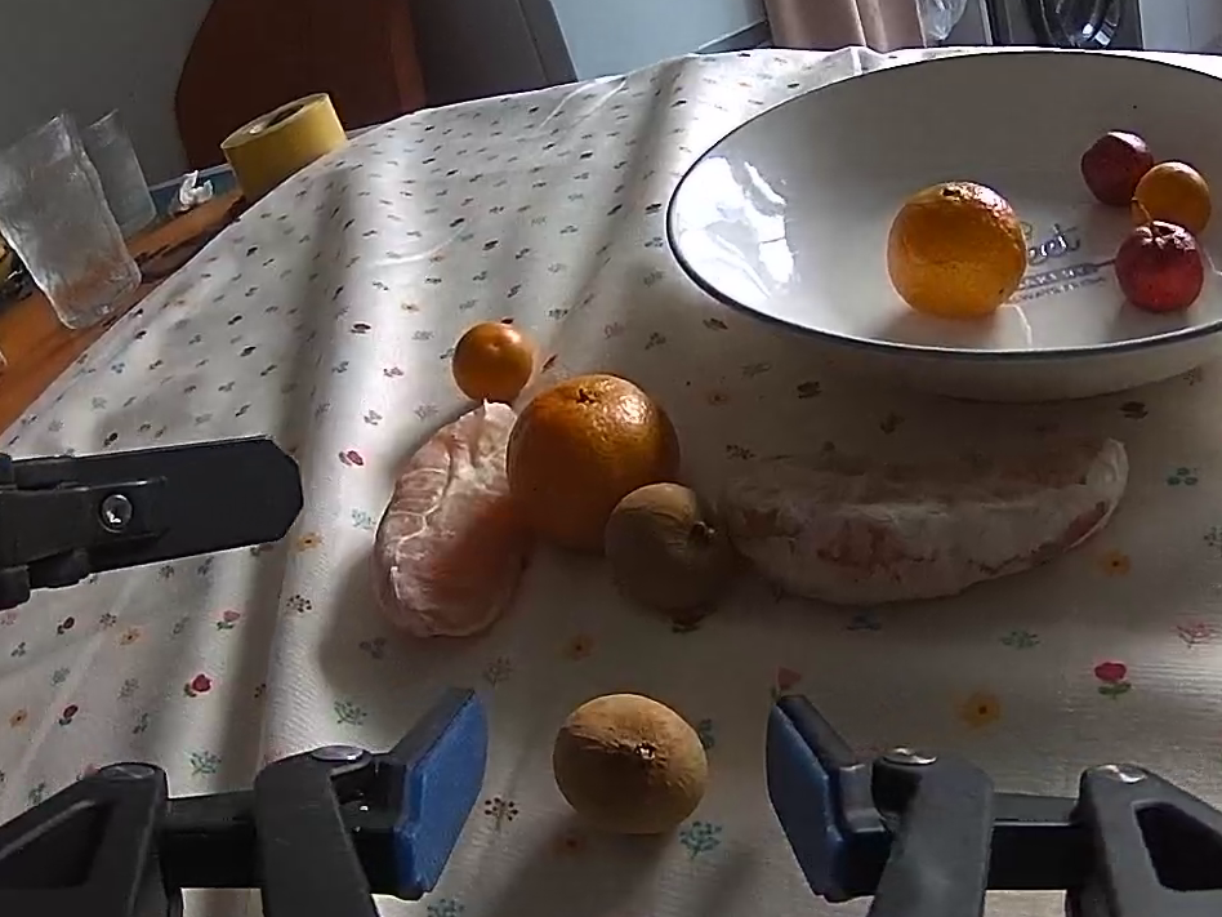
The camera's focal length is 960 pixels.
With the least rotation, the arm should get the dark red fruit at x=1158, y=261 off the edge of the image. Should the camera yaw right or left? left
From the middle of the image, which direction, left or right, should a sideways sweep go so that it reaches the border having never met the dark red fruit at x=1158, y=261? left
